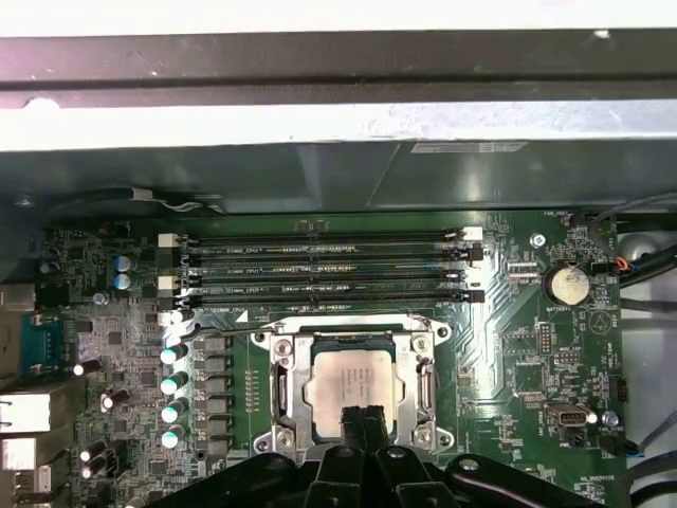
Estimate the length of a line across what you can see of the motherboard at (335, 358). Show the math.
Real size ≈ 30.8 cm
Endpoints: (22, 362), (621, 356)
Size in the image = √((621 − 22)² + (362 − 356)²) = 599 px
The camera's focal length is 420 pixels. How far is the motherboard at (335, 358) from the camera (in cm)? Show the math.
Depth = focal length × real size / size in the image = 420 × 30.8 / 599 = 21.6 cm
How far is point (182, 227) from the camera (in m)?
0.219
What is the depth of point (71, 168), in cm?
13.4
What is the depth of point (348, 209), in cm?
21.0
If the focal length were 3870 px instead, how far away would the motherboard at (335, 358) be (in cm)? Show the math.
Depth = focal length × real size / size in the image = 3870 × 30.8 / 599 = 199.0 cm
